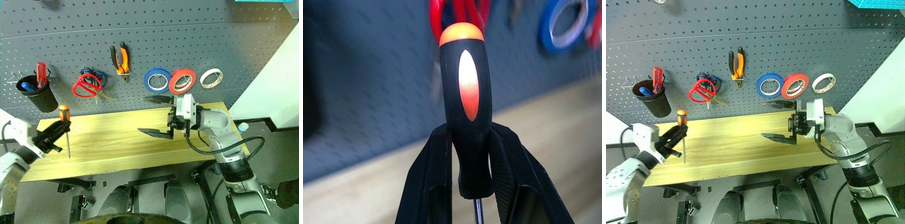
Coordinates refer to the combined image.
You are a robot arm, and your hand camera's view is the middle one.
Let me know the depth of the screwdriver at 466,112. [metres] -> ~0.087 metres
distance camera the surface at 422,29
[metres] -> ~0.241 metres
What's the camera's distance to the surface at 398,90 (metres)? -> ~0.285 metres
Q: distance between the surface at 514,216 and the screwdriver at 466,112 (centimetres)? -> ~4.6 centimetres
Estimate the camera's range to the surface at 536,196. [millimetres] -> ~58 millimetres
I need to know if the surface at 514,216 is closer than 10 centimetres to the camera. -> yep
